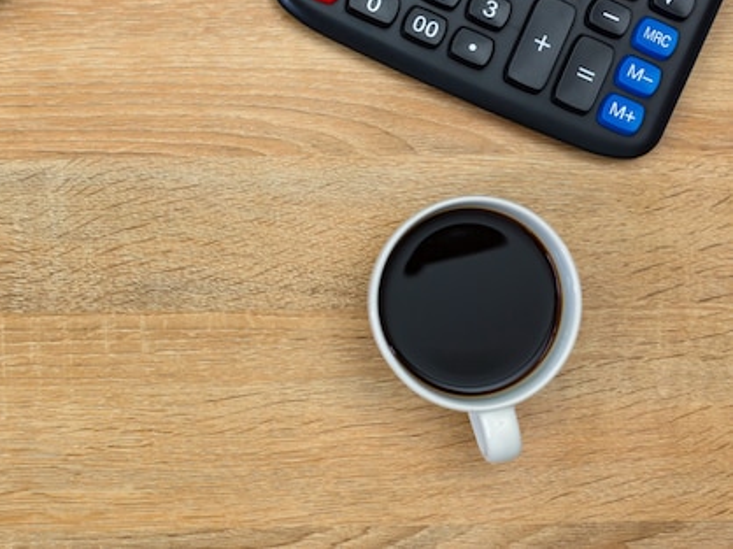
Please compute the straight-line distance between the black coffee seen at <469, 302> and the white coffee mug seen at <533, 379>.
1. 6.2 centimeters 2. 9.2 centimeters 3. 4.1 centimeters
3
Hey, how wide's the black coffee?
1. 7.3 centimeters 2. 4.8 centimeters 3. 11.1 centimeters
1
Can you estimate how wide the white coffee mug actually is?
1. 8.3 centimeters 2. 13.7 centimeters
1
